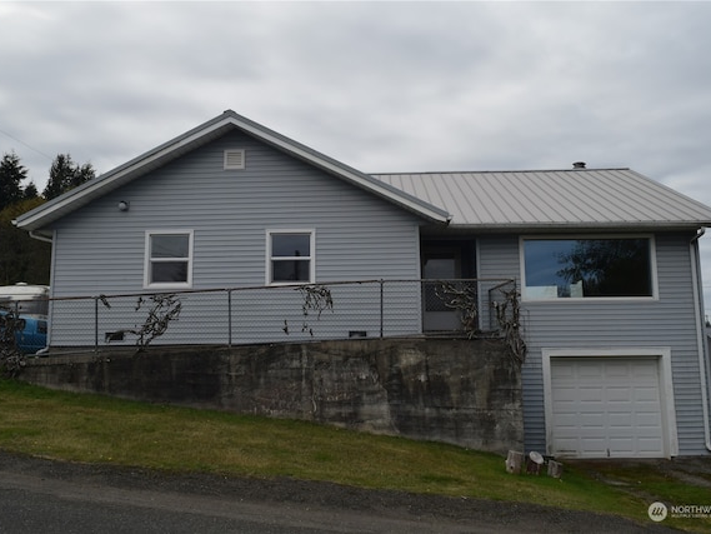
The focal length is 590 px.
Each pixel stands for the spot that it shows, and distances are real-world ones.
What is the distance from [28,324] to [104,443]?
278 inches

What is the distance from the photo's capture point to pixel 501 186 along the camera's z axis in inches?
630

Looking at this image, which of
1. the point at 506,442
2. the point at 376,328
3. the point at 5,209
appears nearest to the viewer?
the point at 506,442

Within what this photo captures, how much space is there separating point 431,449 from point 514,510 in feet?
9.07

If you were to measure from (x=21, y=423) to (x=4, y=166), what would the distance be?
44.6 metres

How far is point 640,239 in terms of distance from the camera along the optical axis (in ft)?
43.8

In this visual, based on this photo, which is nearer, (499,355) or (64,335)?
(499,355)

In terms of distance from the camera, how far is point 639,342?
12918mm

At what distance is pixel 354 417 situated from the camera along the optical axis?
10.7m

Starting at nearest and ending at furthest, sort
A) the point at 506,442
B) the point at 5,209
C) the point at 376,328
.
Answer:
the point at 506,442 → the point at 376,328 → the point at 5,209

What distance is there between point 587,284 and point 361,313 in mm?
5056

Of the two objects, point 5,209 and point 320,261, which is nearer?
point 320,261

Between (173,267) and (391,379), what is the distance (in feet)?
18.9

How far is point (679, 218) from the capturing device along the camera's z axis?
12.8m

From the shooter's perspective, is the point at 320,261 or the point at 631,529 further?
the point at 320,261

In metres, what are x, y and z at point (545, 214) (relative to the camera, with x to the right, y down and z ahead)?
(4.21, -1.16, 13.28)

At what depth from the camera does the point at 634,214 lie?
13192 mm

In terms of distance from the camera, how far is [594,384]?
1294cm

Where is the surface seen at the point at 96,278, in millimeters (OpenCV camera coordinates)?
(-5799, 252, 13175)

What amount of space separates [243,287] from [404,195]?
13.2 feet

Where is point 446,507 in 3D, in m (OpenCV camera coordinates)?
(1.10, 2.90, 7.20)

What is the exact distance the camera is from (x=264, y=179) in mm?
13391

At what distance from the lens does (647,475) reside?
11309 millimetres
